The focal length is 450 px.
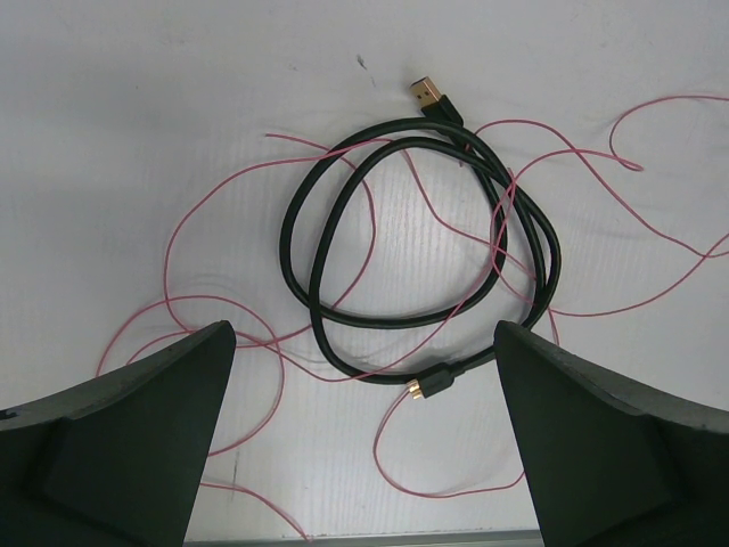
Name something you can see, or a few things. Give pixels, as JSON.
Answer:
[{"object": "thin black cord", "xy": [447, 114]}]

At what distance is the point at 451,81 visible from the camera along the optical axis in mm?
229

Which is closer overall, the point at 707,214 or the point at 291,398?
the point at 291,398

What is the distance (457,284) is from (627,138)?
0.129m

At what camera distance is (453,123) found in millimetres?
224

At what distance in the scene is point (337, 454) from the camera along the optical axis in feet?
0.861

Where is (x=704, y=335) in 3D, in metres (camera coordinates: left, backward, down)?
(-0.224, -0.293, 0.037)

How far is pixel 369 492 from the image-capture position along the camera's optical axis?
27.2 cm

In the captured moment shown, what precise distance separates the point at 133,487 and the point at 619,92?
0.285m

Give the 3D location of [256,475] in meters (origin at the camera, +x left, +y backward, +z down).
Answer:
(0.064, -0.256, 0.112)

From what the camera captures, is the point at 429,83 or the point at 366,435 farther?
the point at 366,435

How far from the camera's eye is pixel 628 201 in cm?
26.2

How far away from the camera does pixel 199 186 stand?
0.712 feet

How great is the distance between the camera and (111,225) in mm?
213

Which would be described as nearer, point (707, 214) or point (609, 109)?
point (609, 109)

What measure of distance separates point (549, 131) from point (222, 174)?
0.176 meters

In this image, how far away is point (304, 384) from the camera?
24.9cm

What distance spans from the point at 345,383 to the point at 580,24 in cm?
23.2
